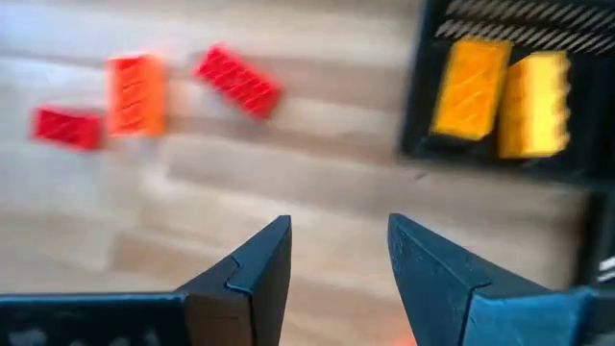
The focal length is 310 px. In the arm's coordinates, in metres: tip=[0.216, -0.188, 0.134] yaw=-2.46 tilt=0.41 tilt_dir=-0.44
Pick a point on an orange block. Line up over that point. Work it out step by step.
Orange block: at (470, 87)
Going straight down, the gripper lands at: (358, 198)
Offset right in the image: about 0.078 m
Offset up in the image: about 0.081 m
Image right, in the arm's axes = (cos(yaw), sin(yaw)) = (cos(-2.46), sin(-2.46)) = (-0.777, -0.630)
Image up, in the arm's axes = (-sin(yaw), cos(yaw)) = (0.630, -0.777)
Move = offset right * image right + offset up * image up = 0.078 * (-0.777, -0.630) + 0.081 * (0.630, -0.777) = (-0.010, -0.112) m
Goal = tip + move = (0.216, -0.188) + (-0.010, -0.112) = (0.206, -0.300) m
Distance to move = sqrt((-0.010)^2 + (-0.112)^2) = 0.112 m
Already lined up (within 0.02 m)? 0.112 >= 0.02, so no
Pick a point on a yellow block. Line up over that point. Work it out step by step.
Yellow block: at (533, 104)
Going straight down, the gripper lands at: (358, 198)
Offset right in the image: about 0.115 m
Offset up in the image: about 0.066 m
Image right, in the arm's axes = (cos(yaw), sin(yaw)) = (cos(-2.46), sin(-2.46)) = (-0.777, -0.630)
Image up, in the arm's axes = (-sin(yaw), cos(yaw)) = (0.630, -0.777)
Move = offset right * image right + offset up * image up = 0.115 * (-0.777, -0.630) + 0.066 * (0.630, -0.777) = (-0.048, -0.124) m
Goal = tip + move = (0.216, -0.188) + (-0.048, -0.124) = (0.168, -0.312) m
Distance to move = sqrt((-0.048)^2 + (-0.124)^2) = 0.133 m
Already lined up (within 0.02 m)? 0.133 >= 0.02, so no
